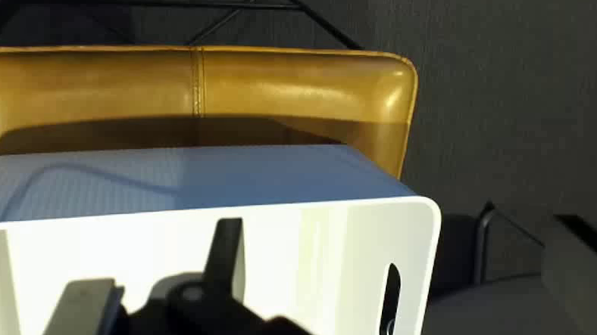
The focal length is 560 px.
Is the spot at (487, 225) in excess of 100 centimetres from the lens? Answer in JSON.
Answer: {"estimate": true}
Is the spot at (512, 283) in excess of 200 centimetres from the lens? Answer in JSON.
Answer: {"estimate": false}
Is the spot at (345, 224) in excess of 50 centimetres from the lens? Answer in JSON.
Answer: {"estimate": true}
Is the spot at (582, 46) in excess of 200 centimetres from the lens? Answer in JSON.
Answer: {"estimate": false}
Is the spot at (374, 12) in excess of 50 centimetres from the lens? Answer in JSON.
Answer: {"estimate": true}
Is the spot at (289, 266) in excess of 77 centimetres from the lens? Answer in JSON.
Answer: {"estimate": false}
